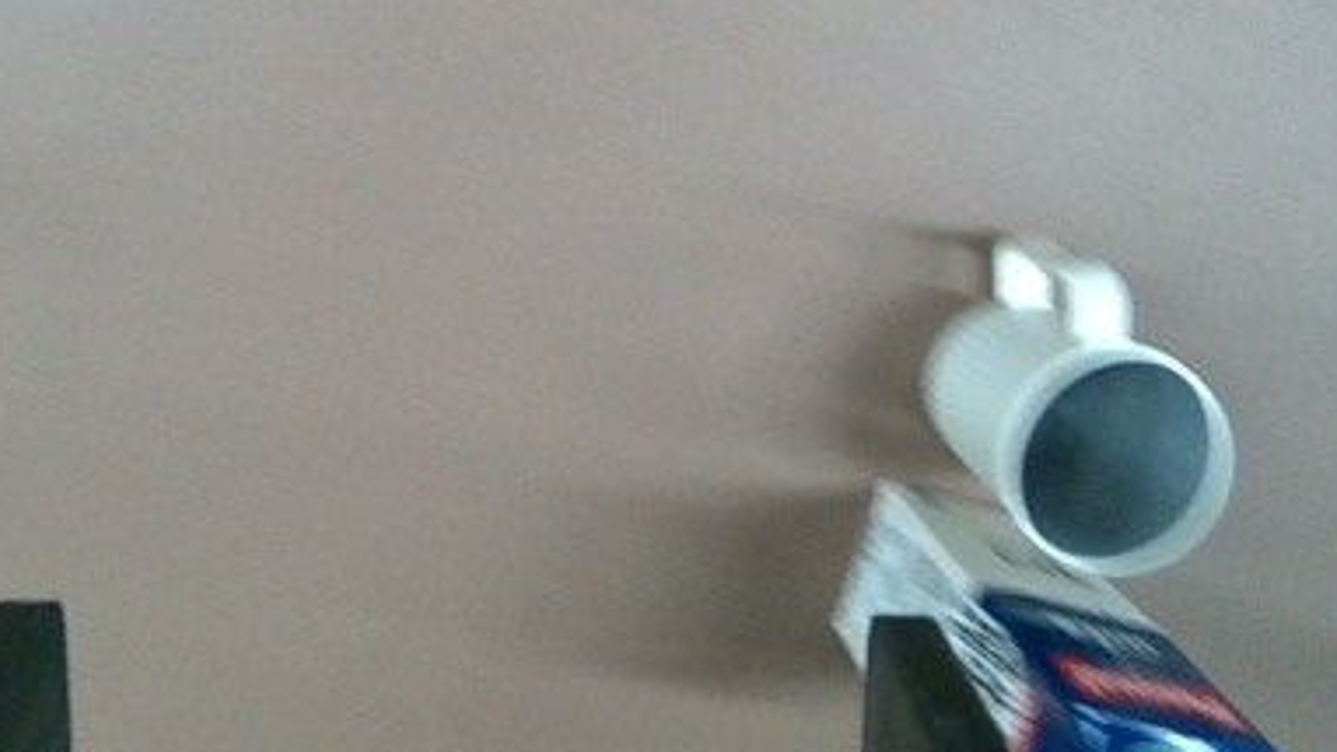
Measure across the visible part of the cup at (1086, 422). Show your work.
True size ~ 12.2 cm
Edges: (982, 301), (1192, 544)
Apparent size = sqrt((1192 - 982)**2 + (544 - 301)**2) = 321 px
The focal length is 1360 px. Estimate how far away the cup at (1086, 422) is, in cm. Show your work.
Depth = focal length * true size / apparent size = 1360 * 12.2 / 321 = 51.7 cm
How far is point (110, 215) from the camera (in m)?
0.555
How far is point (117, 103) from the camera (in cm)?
55.0
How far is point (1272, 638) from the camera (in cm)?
59.8
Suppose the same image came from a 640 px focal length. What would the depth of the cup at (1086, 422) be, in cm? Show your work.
Depth = focal length * true size / apparent size = 640 * 12.2 / 321 = 24.3 cm
